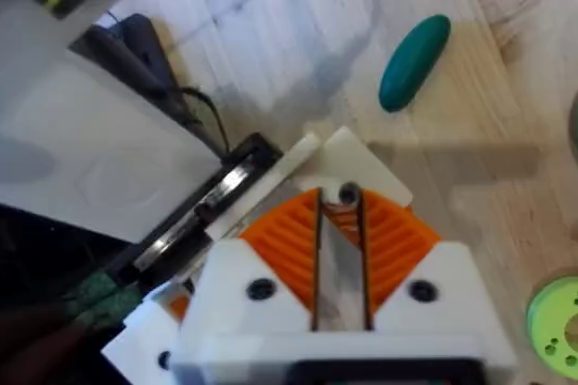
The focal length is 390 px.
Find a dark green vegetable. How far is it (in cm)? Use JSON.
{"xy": [420, 48], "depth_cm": 32.2}
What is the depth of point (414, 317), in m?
0.115
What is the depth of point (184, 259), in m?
0.210
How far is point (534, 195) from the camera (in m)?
0.346
